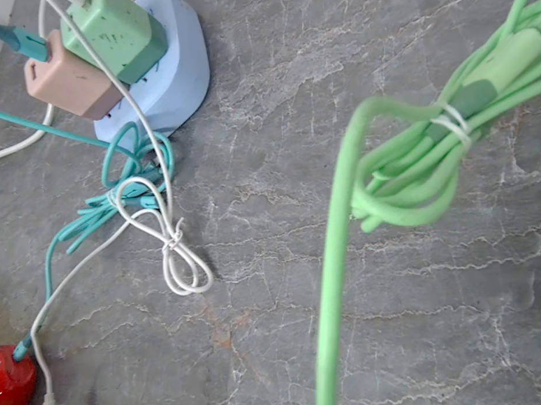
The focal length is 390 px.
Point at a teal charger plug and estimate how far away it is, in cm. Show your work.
Location: (126, 35)
Opposite edges: (95, 50), (139, 6)
Size in pixels = sqrt((139 - 95)**2 + (50 - 6)**2) = 62 px
Actual size ~ 3.7 cm
Depth = focal length * actual size / size in pixels = 390 * 3.7 / 62 = 23.3 cm
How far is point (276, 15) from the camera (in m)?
0.261
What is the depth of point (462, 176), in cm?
17.8
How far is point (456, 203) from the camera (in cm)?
17.7
